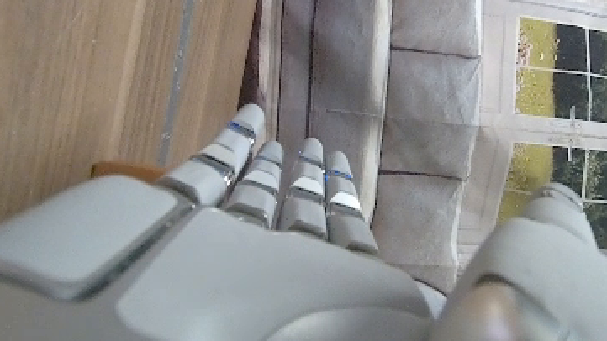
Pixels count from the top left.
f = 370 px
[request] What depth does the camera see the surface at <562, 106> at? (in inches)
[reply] Approximately 21.3 inches.
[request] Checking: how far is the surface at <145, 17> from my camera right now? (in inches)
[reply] Approximately 10.6 inches.
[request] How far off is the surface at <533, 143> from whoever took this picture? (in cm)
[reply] Approximately 54.4 centimetres.
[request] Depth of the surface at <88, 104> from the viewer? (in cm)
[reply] Approximately 22.8 centimetres.
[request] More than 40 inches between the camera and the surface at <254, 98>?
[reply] Nope.
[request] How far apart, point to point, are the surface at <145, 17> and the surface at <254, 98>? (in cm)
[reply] Approximately 33.5 centimetres.
